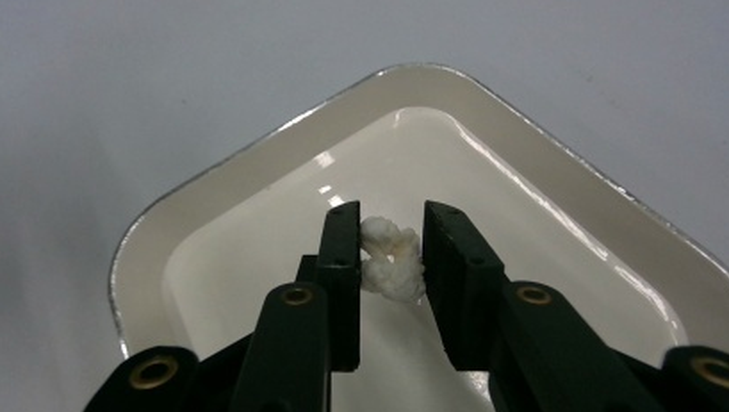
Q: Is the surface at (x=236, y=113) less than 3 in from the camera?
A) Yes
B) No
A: B
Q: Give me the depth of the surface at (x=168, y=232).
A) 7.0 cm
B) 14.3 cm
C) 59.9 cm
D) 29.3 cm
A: B
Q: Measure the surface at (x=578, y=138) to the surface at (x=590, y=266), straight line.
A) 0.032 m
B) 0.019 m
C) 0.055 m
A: C
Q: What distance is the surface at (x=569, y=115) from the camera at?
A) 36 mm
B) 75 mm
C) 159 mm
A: C
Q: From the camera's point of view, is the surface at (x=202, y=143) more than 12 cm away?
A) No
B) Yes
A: B
